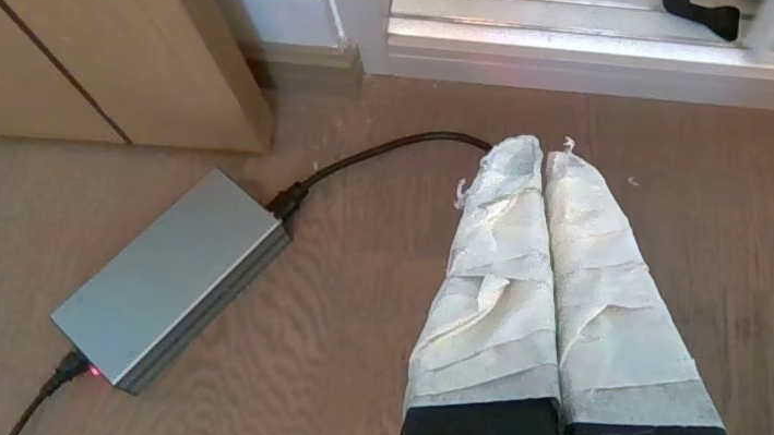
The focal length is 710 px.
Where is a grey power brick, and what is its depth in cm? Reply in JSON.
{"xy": [168, 277], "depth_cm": 70.4}
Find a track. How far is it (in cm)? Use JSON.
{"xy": [533, 7], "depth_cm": 82.2}
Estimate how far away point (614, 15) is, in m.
0.816
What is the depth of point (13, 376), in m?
0.725
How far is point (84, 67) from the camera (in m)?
0.651
